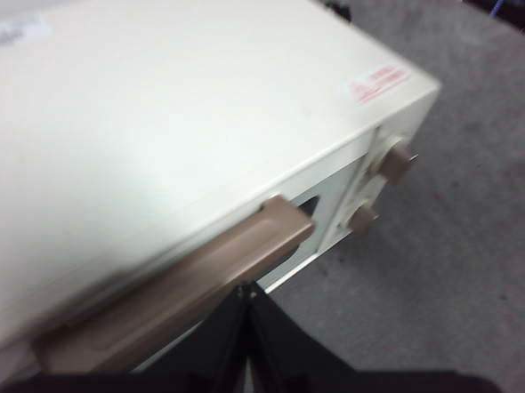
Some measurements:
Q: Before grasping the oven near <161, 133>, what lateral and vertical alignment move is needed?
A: 4.8cm to the left and 3.5cm up
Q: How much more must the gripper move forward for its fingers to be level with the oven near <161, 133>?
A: 11.8cm
